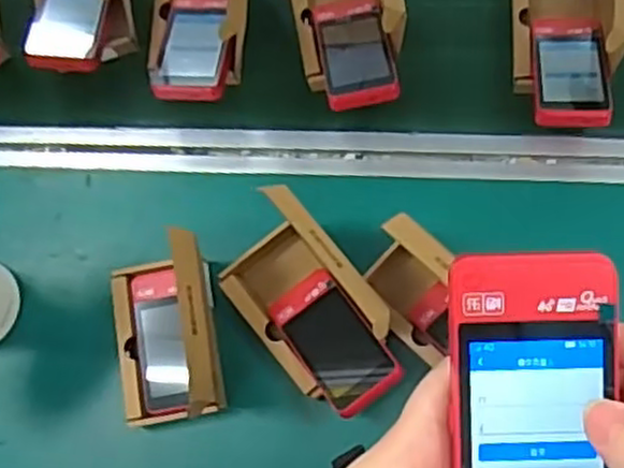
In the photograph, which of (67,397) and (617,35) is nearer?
(617,35)

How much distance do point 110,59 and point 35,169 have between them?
0.126m

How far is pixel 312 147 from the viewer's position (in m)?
0.740

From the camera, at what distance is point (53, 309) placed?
728 millimetres

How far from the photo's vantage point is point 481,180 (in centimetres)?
70.5

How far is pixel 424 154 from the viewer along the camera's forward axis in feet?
2.366

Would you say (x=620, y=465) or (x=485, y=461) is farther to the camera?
(x=485, y=461)

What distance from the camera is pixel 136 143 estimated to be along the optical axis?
778mm

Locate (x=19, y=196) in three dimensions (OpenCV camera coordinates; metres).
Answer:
(-0.269, -0.034, 0.763)

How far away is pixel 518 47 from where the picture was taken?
71.5 centimetres

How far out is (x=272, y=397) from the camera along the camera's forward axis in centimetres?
67.4

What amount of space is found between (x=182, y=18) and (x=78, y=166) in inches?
6.80

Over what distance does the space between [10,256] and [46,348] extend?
96 mm

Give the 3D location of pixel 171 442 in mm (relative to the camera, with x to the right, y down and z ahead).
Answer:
(-118, 180, 680)

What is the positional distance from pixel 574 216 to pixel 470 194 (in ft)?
0.318

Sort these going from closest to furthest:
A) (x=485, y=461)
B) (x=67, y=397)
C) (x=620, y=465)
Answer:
(x=620, y=465) → (x=485, y=461) → (x=67, y=397)

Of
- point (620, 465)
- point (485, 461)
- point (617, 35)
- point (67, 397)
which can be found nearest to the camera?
point (620, 465)

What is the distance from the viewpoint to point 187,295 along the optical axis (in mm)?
584

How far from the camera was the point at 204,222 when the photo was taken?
72.4 cm

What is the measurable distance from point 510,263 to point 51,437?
0.539m

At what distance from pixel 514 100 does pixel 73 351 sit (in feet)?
1.532

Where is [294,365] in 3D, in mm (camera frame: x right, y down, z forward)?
(-12, 110, 653)

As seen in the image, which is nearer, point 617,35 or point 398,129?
point 617,35
